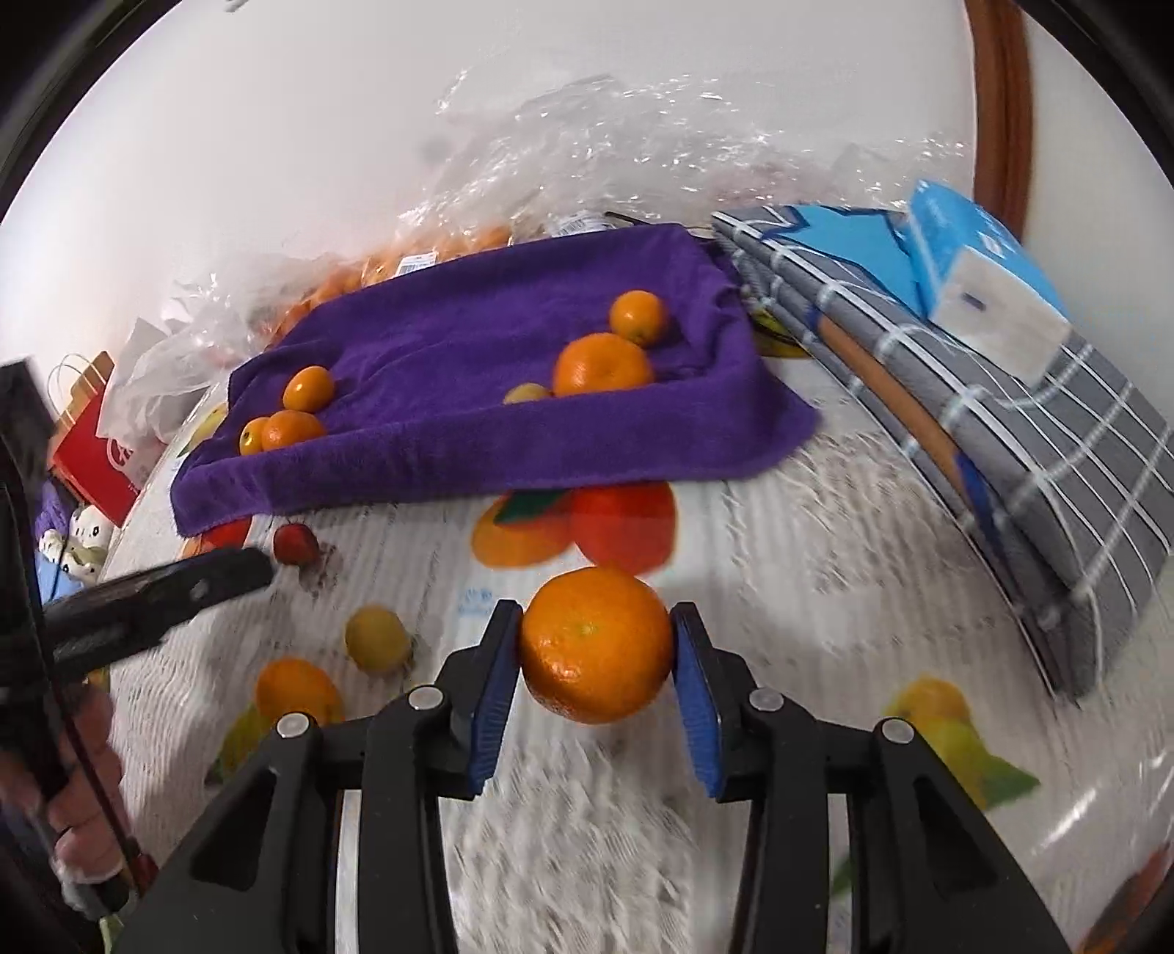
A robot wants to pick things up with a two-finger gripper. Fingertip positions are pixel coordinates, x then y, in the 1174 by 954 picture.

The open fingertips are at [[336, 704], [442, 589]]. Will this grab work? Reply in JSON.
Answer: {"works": false, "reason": "blocked"}

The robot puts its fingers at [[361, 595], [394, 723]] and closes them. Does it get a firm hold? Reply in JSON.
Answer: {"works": true}

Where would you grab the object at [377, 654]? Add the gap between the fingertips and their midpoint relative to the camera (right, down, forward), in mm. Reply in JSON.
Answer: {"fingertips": [[378, 578], [404, 730]], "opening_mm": 68, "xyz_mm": [-79, 56, 151]}

